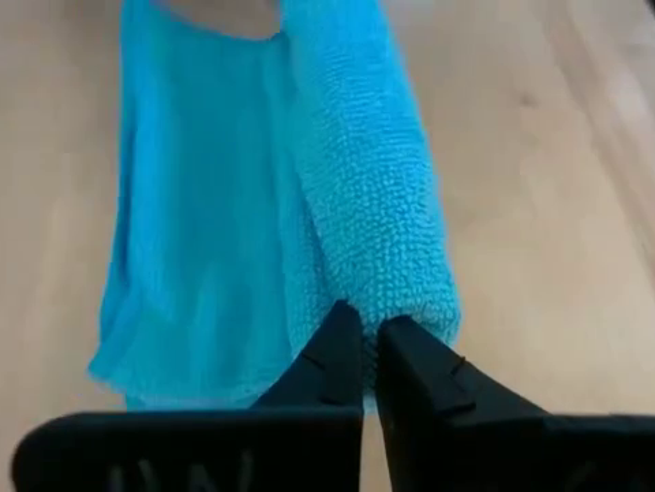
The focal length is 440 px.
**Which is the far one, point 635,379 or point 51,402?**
point 635,379

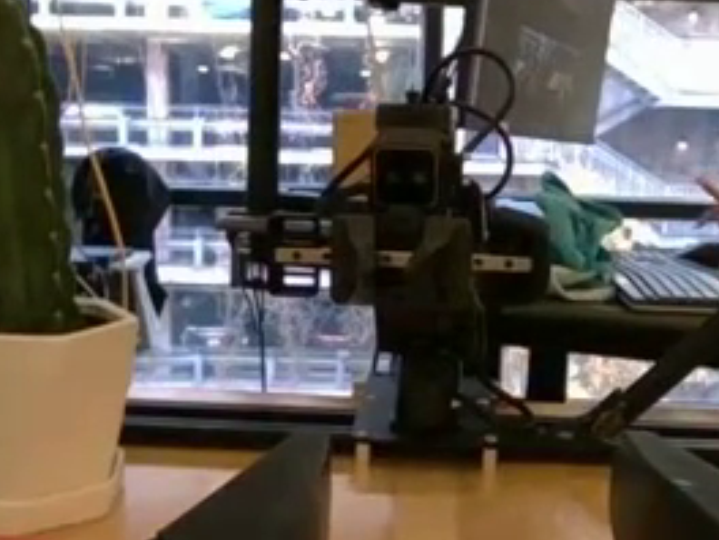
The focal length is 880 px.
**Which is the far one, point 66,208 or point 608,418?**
point 608,418

